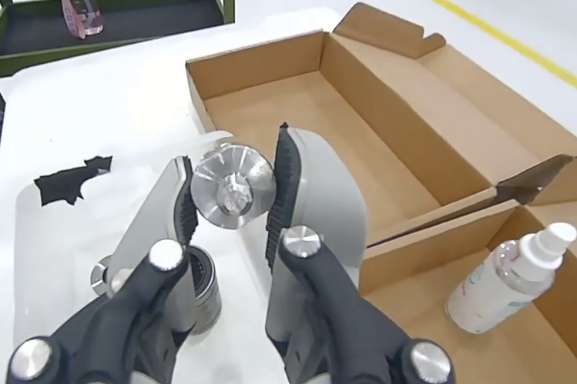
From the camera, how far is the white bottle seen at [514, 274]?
Somewhere near 23.6 cm.
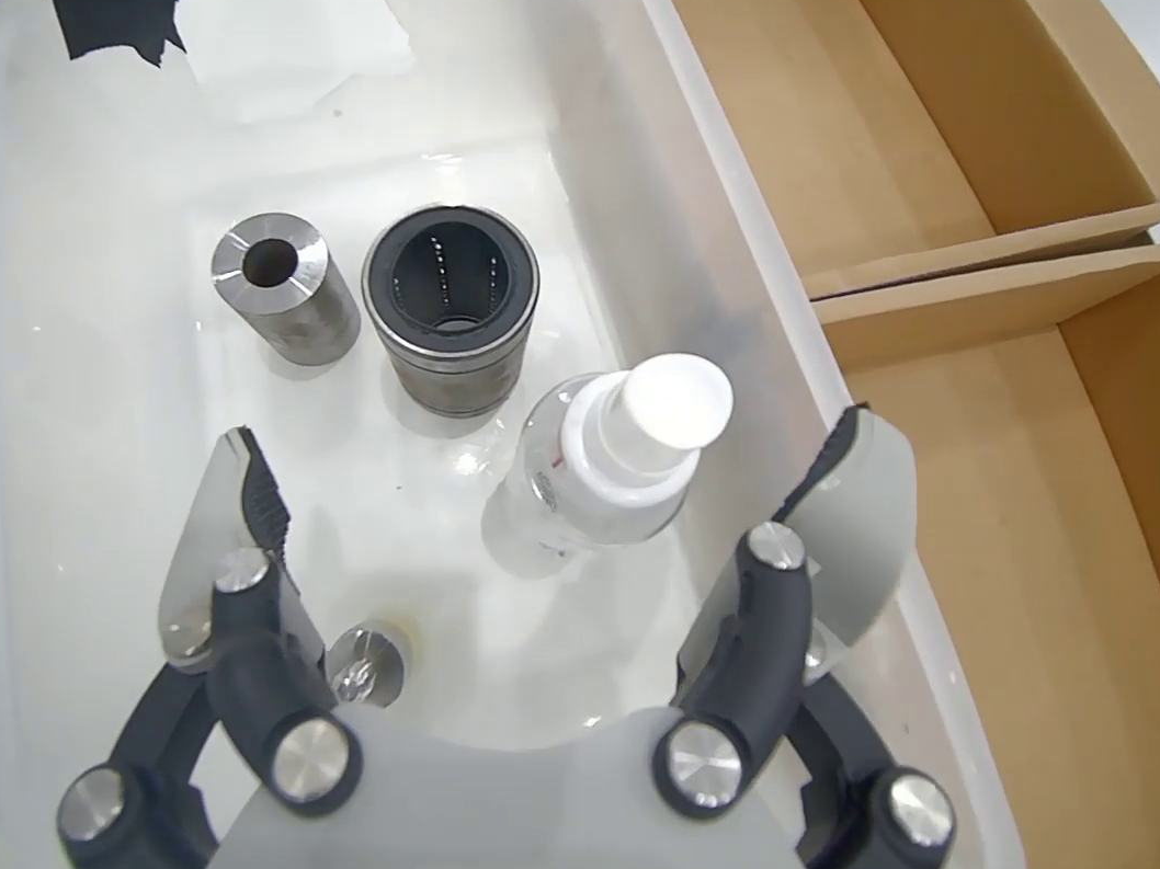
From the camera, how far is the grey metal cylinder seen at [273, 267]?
Somewhere near 17.7 cm.
